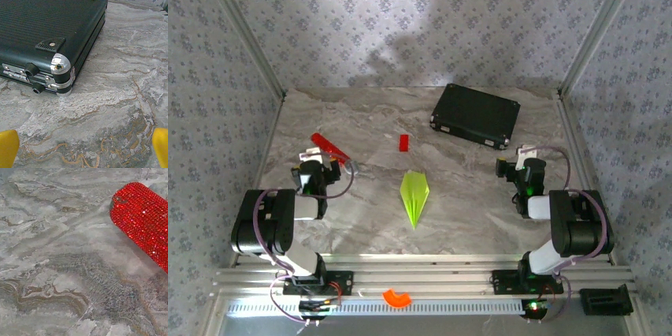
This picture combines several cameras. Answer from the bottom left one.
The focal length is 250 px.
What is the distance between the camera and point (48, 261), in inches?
Roughly 8.2 in.
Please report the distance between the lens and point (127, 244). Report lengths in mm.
Estimated at 202 mm.
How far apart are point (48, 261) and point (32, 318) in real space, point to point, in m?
It's about 0.051 m.
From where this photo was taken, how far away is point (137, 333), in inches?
Estimated at 5.8 in.
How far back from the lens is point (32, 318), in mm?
174 mm, roughly.
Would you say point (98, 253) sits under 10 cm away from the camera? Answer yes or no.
No.
